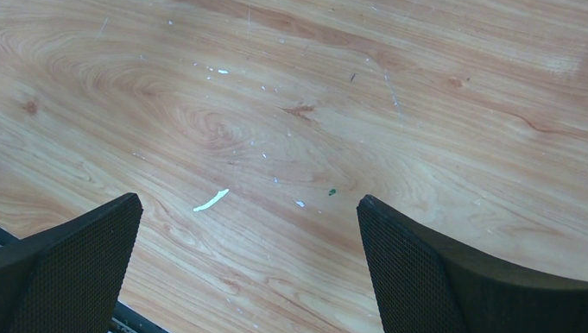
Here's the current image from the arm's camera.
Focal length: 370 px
Q1. Which one's further back, the spot at column 326, row 26 or the spot at column 572, row 256?
A1. the spot at column 326, row 26

Q2. Compute the depth of the spot at column 152, row 76 in camera coordinates. Report lengths in m.
A2. 0.314 m

Q3. Work out how far the spot at column 194, row 291 is from the camera's viewpoint. Report lengths in m.
A3. 0.292 m

Q4. Along the viewing direction, how far away is the spot at column 243, row 136 (m)?
A4. 0.295 m

Q5. Would you say the spot at column 53, row 102 lies more than 0.2 m from where the camera is?
A5. yes

Q6. If you measured straight from the spot at column 572, row 256 to the spot at column 152, row 76 with a ruler, what would you get (m)?
A6. 0.335 m

Q7. Say the depth of the spot at column 292, row 135. Report lengths in m.
A7. 0.288 m

